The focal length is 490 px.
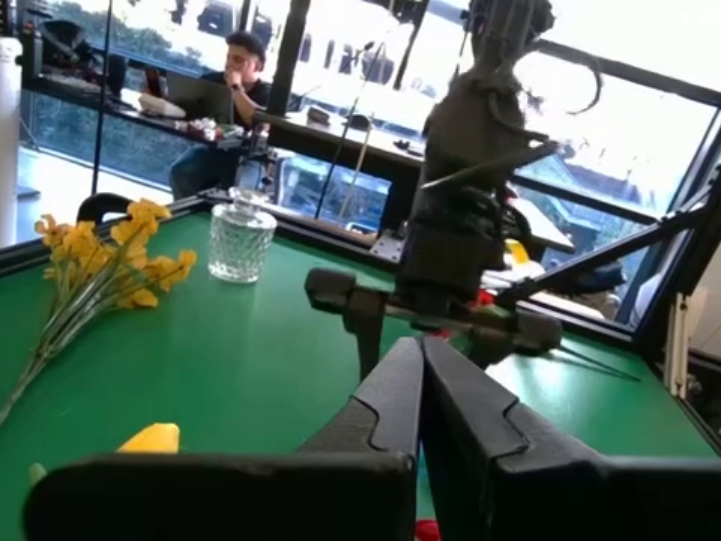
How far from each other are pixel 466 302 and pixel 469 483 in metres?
0.282

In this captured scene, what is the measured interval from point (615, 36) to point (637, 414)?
3.277 metres

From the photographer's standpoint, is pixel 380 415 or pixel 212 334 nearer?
pixel 380 415

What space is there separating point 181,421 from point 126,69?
105.65 inches

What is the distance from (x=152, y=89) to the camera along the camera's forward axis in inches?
92.55

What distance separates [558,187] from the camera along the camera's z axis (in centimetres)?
335.3

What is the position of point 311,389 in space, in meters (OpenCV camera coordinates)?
(-0.041, 0.101, 0.412)

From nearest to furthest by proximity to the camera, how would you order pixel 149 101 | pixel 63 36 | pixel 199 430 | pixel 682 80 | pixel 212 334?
pixel 199 430, pixel 212 334, pixel 149 101, pixel 63 36, pixel 682 80

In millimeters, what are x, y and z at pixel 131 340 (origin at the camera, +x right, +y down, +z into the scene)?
(-190, 58, 407)

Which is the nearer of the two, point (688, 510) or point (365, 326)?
point (688, 510)

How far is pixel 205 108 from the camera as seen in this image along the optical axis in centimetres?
226.1

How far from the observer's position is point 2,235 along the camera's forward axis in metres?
2.012

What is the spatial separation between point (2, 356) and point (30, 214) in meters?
2.780

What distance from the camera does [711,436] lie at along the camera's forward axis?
52.6 centimetres

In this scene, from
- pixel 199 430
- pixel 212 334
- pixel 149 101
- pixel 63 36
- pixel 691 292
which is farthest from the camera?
pixel 63 36

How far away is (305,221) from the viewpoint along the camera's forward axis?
2.703 feet

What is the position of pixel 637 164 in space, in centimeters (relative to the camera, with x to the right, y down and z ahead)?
(190.4, -72.7, 326.8)

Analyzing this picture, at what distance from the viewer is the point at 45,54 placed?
7.518 feet

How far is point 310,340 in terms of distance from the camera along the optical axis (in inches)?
19.25

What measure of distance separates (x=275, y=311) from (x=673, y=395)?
51.9cm

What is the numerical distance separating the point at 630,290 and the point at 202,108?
302.2 cm

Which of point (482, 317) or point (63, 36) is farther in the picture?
point (63, 36)

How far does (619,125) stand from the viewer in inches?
126.98
